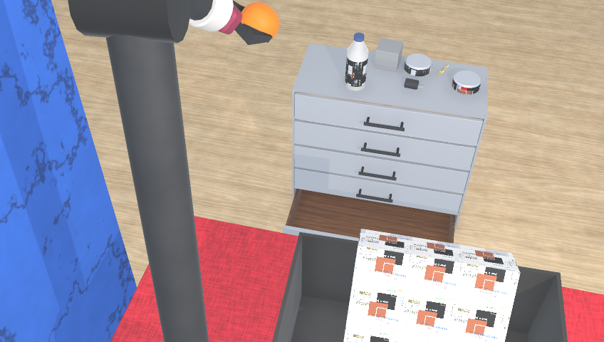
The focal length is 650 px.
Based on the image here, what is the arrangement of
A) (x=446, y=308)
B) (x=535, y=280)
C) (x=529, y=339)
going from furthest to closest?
(x=529, y=339) → (x=535, y=280) → (x=446, y=308)

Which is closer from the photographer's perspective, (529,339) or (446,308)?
(446,308)

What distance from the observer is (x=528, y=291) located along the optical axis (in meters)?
1.01

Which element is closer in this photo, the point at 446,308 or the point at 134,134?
the point at 134,134

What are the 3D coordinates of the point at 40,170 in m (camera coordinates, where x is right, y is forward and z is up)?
(-0.421, 1.046, 0.001)

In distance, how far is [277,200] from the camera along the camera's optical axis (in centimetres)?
240.7

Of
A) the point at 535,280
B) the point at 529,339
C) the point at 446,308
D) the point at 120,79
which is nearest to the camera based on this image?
the point at 120,79

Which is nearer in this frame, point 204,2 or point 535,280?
point 204,2

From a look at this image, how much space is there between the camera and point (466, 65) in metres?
2.09

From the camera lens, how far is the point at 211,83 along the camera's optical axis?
2892mm

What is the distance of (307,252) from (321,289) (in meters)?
0.10

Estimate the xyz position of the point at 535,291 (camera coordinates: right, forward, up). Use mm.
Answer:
(363, 1009, -187)

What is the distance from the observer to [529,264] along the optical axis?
2214mm

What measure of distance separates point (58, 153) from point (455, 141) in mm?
1258

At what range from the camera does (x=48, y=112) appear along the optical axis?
3.407 ft

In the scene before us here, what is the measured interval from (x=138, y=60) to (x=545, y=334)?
766 millimetres

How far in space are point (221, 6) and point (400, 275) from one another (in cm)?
45.4

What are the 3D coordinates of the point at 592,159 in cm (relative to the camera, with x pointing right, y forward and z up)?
(115.4, 257.9, 4.7)

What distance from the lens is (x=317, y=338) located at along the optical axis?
3.547ft

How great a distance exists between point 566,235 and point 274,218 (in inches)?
41.01

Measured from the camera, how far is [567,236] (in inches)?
90.66

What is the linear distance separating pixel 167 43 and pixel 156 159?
11.0 cm

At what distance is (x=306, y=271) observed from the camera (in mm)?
1087
